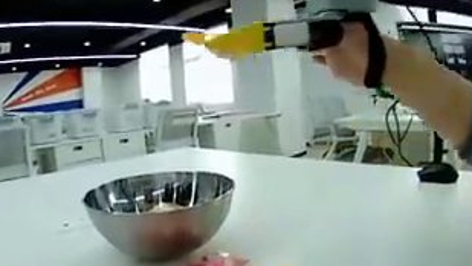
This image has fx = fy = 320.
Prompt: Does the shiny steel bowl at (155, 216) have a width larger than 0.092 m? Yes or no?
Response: yes

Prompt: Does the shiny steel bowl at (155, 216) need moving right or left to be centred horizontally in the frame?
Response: right

